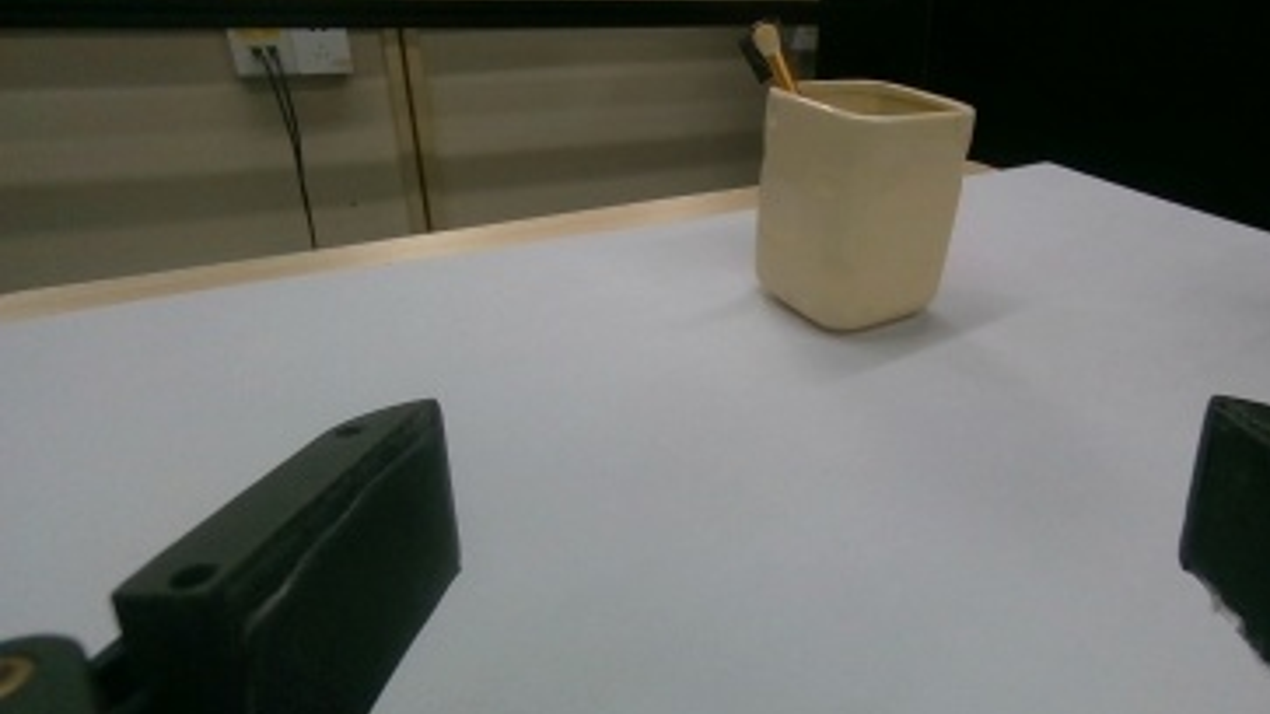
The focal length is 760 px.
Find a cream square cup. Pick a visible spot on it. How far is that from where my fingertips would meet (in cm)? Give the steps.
Where the fingertips would meet: pixel (807, 426), depth ≈ 11.4 cm
Cream square cup: pixel (869, 138), depth ≈ 33.6 cm
Forward = object depth - fingertip depth = 33.6 - 11.4 = 22.2 cm
Right of the fingertips ≈ 4.6 cm
Down from the fingertips ≈ -11.3 cm
Distance = √(forward² + right² + down²) = √(22.2² + 4.6² + (-11.3)²) = 25.3 cm
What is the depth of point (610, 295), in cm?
41.6
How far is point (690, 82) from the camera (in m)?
1.72
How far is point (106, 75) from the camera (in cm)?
112.3
